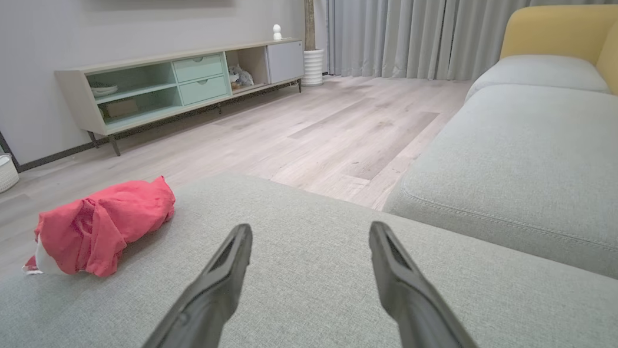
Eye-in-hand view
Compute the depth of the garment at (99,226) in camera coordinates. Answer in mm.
About 332 mm from the camera.
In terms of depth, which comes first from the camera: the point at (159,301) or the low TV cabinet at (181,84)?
The point at (159,301) sits closer.
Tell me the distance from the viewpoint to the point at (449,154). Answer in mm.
About 656 mm from the camera.
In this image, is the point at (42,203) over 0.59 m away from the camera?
Yep
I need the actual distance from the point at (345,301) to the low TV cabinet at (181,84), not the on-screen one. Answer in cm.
It comes to 215.1 cm.
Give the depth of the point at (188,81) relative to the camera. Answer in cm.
About 211.1 cm.
